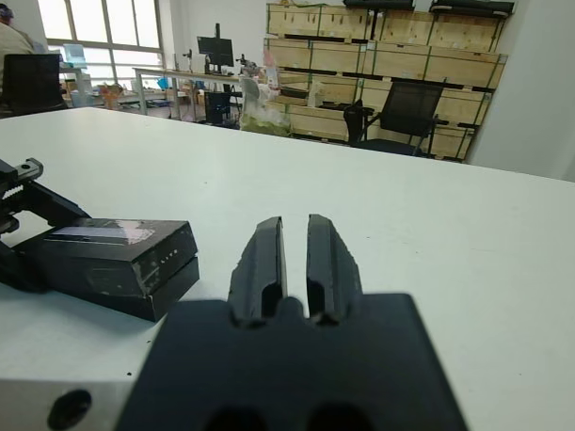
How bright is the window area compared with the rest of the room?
The window is very bright and looks washed out compared with the rest of the room.
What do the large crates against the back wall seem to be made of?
Wood
closer one? the office chair @ (401, 110) / the point at (66, 49)
The office chair @ (401, 110).
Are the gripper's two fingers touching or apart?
Slightly apart
Can you tell me which is farther away, the point at (497, 54) or the point at (114, 127)?
The point at (497, 54).
Which is at a greater distance from the camera, the box @ (167, 279) or the point at (551, 156)?
The point at (551, 156).
What's the straight distance from the box @ (167, 279) over to the point at (300, 19), in m?
3.36m.
